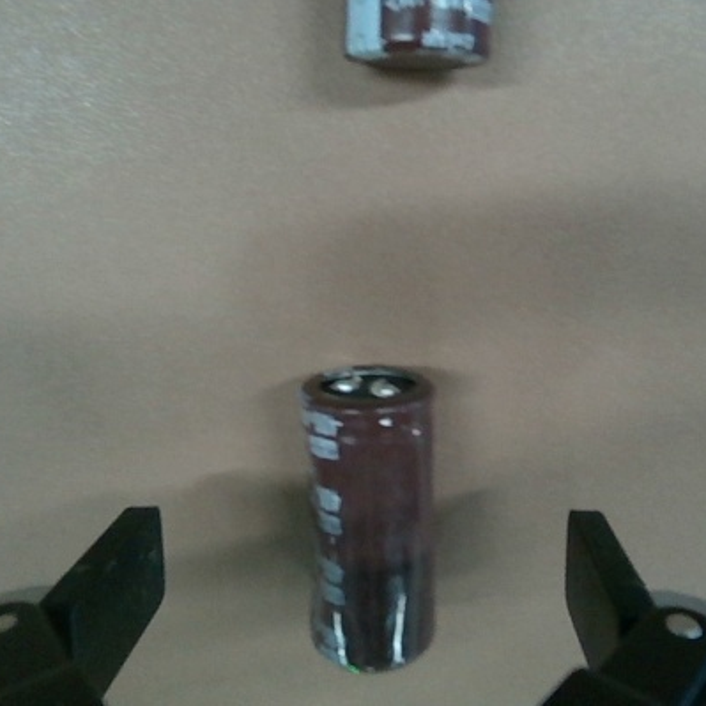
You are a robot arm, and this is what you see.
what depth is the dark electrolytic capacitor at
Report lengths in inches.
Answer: 5.6 inches
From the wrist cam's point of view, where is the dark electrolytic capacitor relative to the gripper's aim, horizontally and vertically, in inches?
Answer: 0.1 inches to the right / 0.6 inches up
